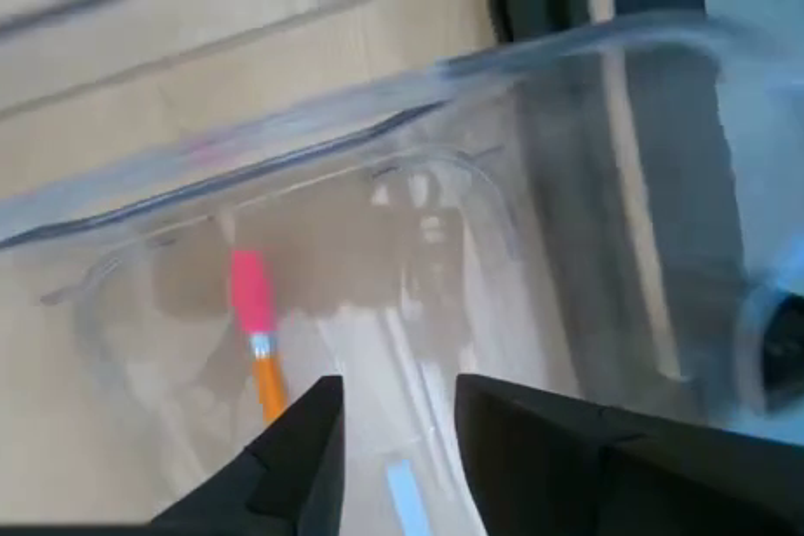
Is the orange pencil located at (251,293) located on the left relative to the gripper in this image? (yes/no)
Yes
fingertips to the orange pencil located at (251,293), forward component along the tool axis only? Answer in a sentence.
In the gripper's forward direction, the gap from the tips to the orange pencil located at (251,293) measures 74 mm.
